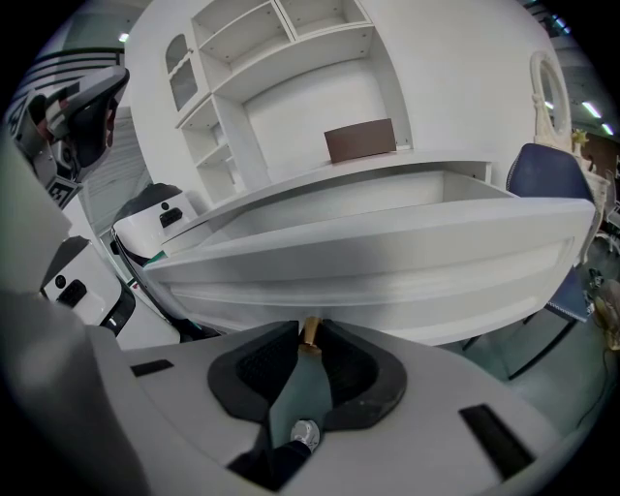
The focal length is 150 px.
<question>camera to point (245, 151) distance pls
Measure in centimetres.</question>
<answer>~58.7 cm.</answer>
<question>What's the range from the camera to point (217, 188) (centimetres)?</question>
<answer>~71.5 cm.</answer>
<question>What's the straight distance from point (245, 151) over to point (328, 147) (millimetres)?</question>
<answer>~452 mm.</answer>
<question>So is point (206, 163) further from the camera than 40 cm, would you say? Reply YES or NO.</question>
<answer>YES.</answer>
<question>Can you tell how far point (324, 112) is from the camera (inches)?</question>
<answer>~21.8 in.</answer>
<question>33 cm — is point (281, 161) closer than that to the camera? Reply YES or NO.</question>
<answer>NO.</answer>
